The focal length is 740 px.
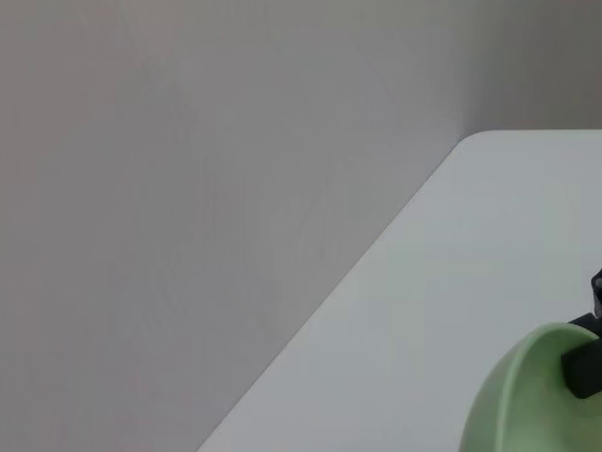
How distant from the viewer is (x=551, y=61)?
3.082ft

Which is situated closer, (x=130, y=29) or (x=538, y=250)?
(x=130, y=29)

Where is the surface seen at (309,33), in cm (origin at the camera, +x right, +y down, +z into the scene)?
(0.6, -14.3, 55.2)

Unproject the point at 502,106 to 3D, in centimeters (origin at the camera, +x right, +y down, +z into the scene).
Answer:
(22.4, -13.4, 84.6)

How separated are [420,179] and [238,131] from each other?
0.277m

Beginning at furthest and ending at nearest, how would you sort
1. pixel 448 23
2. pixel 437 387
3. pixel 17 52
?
pixel 448 23
pixel 437 387
pixel 17 52

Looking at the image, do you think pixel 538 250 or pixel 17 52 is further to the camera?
pixel 538 250

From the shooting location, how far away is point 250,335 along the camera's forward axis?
21.86 inches

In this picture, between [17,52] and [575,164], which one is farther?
[575,164]

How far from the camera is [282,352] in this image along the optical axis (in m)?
0.590

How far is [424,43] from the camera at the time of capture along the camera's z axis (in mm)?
687

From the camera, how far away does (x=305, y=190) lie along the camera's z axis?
582 mm

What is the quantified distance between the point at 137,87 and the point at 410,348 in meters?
0.276

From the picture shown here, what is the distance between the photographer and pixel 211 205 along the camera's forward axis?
499mm

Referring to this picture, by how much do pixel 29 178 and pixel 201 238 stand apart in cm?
14.1

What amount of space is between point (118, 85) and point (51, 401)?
0.614 feet

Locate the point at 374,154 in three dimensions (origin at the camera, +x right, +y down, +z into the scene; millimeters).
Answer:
(65, -63, 655)

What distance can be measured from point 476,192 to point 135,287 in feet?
1.231

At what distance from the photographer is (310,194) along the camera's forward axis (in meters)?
0.588

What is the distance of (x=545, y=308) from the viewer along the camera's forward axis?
1.811ft

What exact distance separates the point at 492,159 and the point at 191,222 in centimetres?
38.0

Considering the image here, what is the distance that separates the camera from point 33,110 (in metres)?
0.378

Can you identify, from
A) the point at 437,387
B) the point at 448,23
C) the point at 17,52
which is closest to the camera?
the point at 17,52
